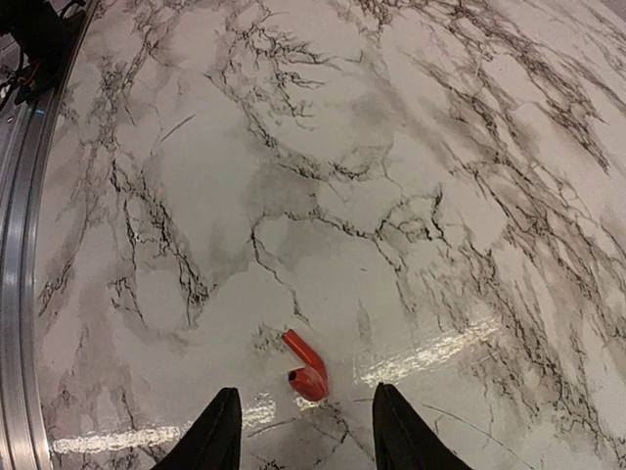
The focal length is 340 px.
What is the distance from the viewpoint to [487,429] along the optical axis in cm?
11.5

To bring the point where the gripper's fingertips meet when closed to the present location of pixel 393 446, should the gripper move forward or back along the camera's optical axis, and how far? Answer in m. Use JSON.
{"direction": "back", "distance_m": 0.018}

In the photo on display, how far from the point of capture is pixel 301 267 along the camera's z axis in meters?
0.157

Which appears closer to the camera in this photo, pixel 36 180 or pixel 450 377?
pixel 450 377

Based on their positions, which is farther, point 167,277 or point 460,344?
point 167,277

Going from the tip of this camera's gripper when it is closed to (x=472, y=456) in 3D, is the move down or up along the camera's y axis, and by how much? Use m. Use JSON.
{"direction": "down", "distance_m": 0.044}

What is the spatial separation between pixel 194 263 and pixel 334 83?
0.473 feet

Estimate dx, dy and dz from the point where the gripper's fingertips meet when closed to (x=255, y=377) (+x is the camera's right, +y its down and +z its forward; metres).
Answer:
(-0.022, 0.011, 0.043)

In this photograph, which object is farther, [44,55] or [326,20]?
[44,55]

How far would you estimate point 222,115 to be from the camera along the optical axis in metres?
0.207

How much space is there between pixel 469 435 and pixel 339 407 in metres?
0.059

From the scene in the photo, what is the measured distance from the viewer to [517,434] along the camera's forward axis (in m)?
0.111

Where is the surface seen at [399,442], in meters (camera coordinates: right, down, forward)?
(0.023, 0.050, 0.069)

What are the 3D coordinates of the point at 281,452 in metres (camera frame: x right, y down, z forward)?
(-0.010, 0.092, 0.121)

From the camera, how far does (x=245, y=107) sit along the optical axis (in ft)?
0.679

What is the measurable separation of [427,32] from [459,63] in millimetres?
44

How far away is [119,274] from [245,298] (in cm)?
7.5

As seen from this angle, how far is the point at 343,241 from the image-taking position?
0.160m

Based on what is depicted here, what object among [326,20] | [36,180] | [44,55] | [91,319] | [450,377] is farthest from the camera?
[44,55]

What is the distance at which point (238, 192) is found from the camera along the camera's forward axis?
178mm

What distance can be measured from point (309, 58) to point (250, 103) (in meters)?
0.060

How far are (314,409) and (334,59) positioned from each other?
8.64 inches

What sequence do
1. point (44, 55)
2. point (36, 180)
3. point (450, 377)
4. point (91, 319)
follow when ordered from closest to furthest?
1. point (450, 377)
2. point (91, 319)
3. point (36, 180)
4. point (44, 55)

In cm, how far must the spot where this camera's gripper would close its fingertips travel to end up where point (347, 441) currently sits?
4.7

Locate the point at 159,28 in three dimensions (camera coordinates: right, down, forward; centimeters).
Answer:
(-14.7, -20.7, 27.8)

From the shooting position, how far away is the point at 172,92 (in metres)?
0.225

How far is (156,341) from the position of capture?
0.484 ft
